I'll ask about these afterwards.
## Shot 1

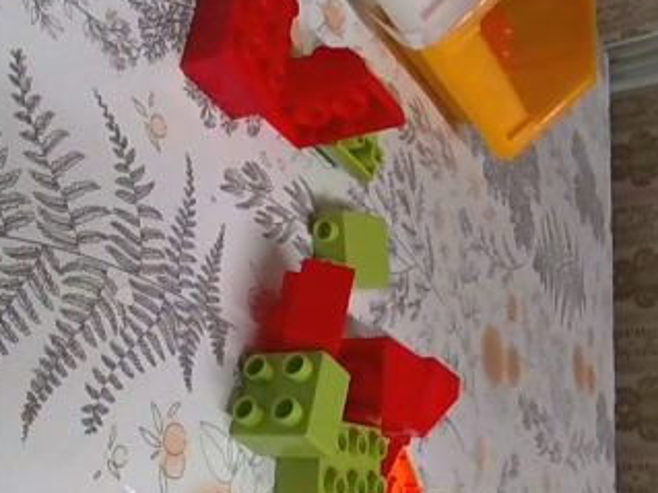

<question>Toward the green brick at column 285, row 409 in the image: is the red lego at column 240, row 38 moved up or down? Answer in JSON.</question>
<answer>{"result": "down"}</answer>
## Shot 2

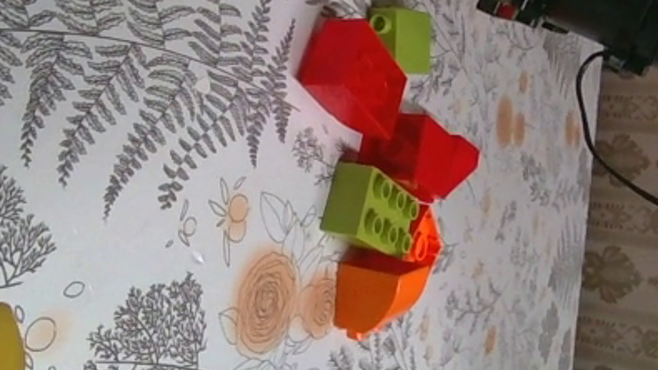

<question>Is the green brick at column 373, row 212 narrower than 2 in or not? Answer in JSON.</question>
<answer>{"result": true}</answer>
